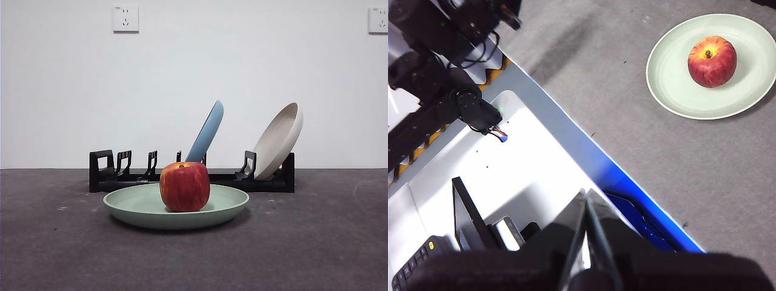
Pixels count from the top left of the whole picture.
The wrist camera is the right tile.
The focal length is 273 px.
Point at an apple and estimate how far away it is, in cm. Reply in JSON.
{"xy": [712, 60], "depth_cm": 40.1}
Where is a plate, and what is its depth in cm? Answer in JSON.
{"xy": [673, 72], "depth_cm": 49.2}
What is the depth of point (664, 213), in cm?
43.2
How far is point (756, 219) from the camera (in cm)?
37.4
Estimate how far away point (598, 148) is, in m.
0.515
